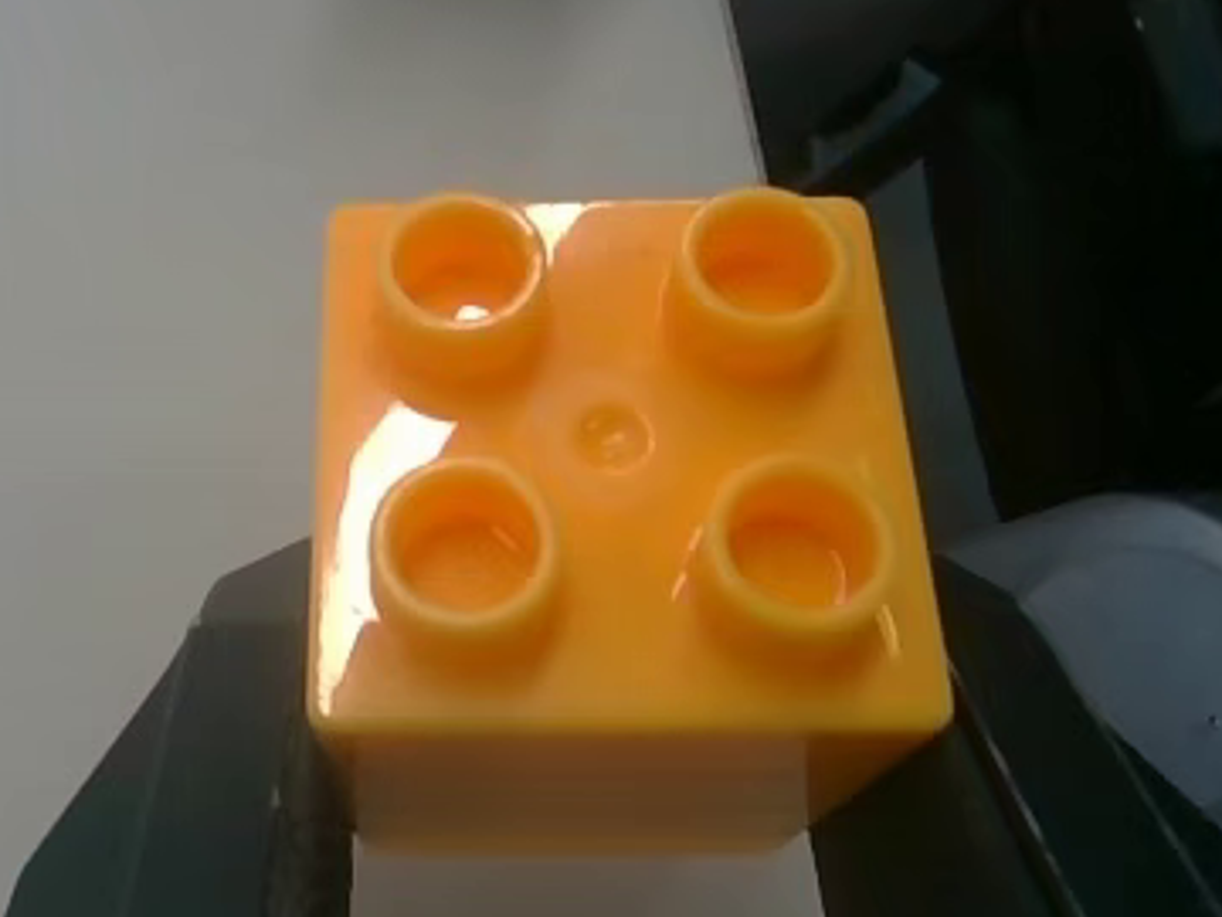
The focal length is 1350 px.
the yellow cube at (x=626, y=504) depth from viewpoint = 2.9 in
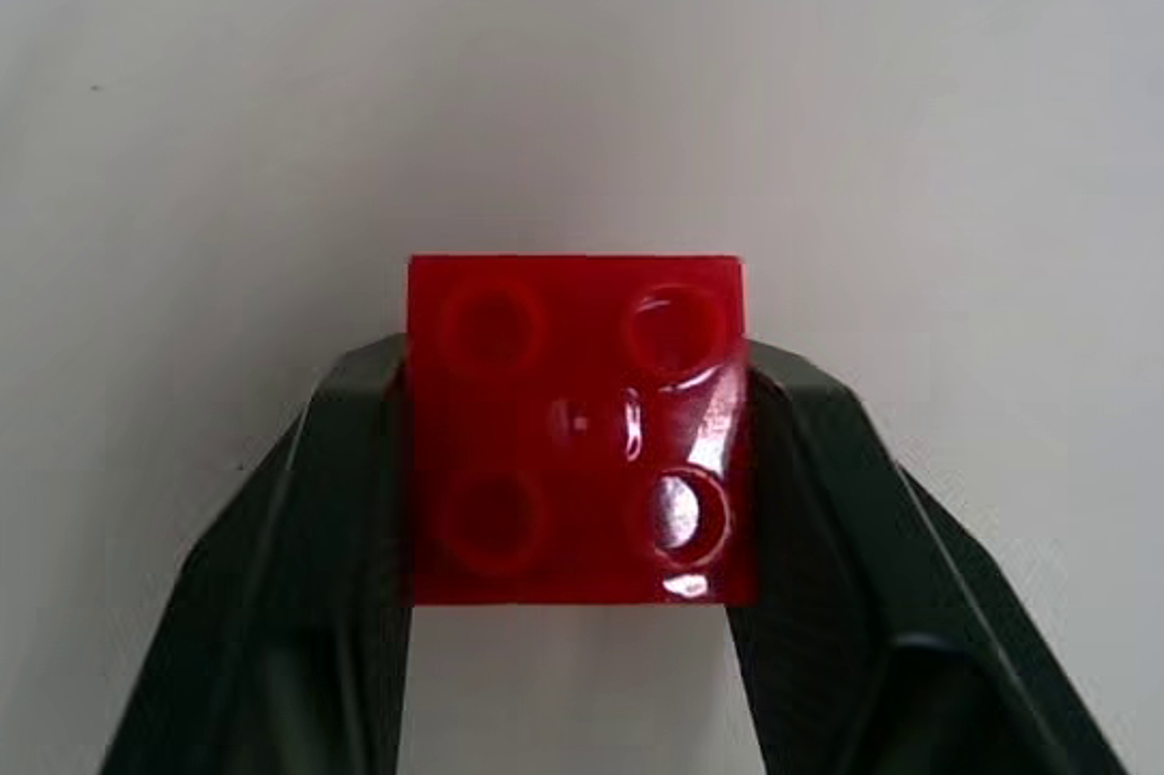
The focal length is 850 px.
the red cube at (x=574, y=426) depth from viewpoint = 3.0 in
